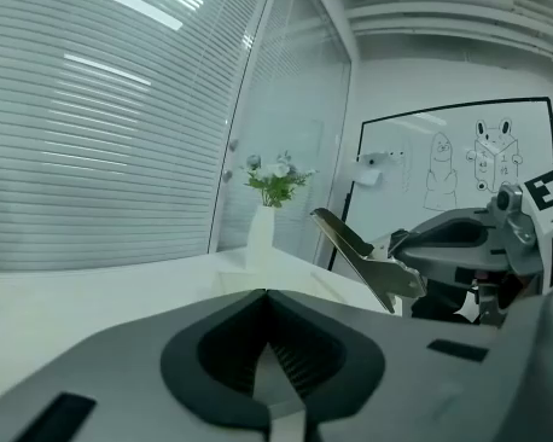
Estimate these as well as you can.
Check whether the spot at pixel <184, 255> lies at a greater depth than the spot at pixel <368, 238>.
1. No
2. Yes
1
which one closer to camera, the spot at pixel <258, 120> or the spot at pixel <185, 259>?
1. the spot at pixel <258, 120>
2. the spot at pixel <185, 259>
2
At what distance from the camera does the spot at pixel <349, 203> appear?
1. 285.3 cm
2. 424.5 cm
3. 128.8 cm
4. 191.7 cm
3
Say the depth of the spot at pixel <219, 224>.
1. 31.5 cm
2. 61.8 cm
2
